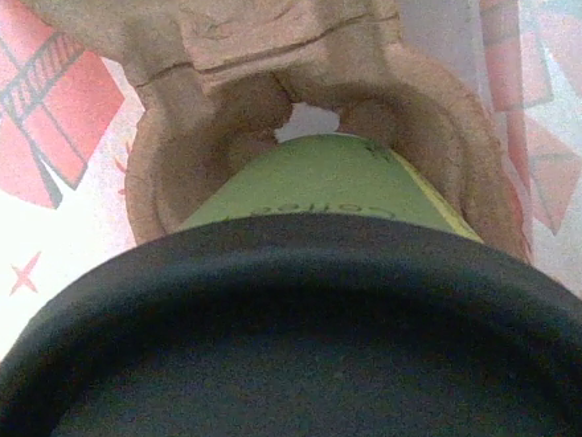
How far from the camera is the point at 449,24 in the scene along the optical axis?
6.27 inches

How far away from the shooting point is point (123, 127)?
179 millimetres

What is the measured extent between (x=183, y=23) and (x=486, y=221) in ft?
0.32

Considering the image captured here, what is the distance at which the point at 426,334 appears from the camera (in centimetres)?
5.9

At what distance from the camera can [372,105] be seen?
0.483ft

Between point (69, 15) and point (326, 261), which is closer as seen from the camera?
point (326, 261)

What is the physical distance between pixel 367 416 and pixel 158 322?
0.090 feet

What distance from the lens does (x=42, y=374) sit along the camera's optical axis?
0.06 metres

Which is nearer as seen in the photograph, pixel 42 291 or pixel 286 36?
pixel 286 36

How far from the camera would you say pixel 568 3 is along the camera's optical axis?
15.3cm

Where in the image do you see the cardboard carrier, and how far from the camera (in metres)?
[302, 70], 0.142 metres

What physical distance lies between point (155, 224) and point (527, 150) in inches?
4.88

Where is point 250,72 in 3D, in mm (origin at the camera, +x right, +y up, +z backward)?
(-11, 39, -141)

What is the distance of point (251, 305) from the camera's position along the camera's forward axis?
0.201ft

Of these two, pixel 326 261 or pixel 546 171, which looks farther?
pixel 546 171

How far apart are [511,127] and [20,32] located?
160mm

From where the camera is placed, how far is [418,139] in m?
0.15

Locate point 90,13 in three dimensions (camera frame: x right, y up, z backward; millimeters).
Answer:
(-53, 54, -144)
